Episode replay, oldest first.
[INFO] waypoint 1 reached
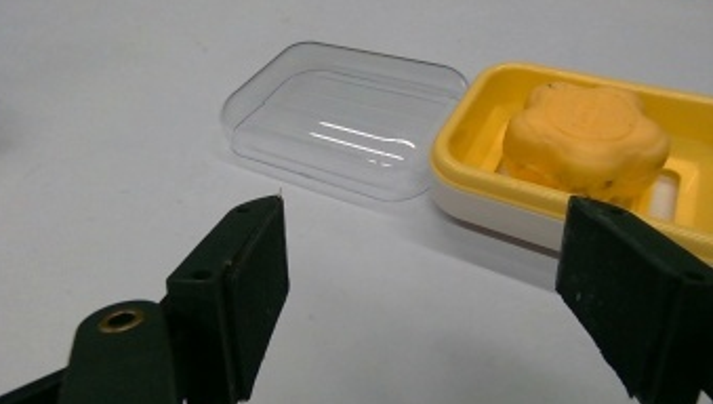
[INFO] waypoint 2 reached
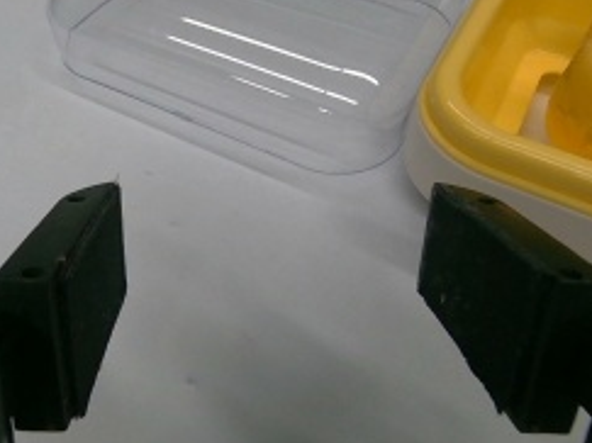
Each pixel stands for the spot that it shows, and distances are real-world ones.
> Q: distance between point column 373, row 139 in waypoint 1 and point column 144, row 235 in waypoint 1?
About 130mm
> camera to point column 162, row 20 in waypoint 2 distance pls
About 197mm
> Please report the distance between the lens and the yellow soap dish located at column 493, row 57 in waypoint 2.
About 160mm
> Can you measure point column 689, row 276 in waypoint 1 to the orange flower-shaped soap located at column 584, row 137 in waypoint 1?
About 123mm
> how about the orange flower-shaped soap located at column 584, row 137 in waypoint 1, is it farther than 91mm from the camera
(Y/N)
Y
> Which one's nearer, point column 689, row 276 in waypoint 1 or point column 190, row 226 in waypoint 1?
Point column 689, row 276 in waypoint 1
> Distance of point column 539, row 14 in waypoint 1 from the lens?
About 341mm
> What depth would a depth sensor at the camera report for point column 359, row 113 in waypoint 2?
About 173mm
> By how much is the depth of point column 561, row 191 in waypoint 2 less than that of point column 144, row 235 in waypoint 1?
117mm
